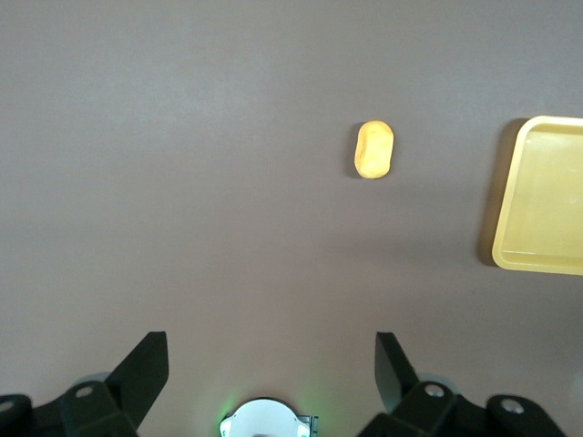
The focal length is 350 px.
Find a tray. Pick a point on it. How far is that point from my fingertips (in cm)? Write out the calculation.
Where the fingertips would meet: at (272, 355), depth ≈ 16.4 cm
Tray: at (539, 231), depth ≈ 61.2 cm
Forward = object depth - fingertip depth = 61.2 - 16.4 = 44.8 cm
Right of the fingertips ≈ 43.9 cm
Down from the fingertips ≈ -4.6 cm
Straight-line distance = √(forward² + right² + down²) = √(44.8² + 43.9² + (-4.6)²) = 62.9 cm
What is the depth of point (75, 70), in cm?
59.2
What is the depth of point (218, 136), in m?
0.60
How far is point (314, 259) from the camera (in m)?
0.65
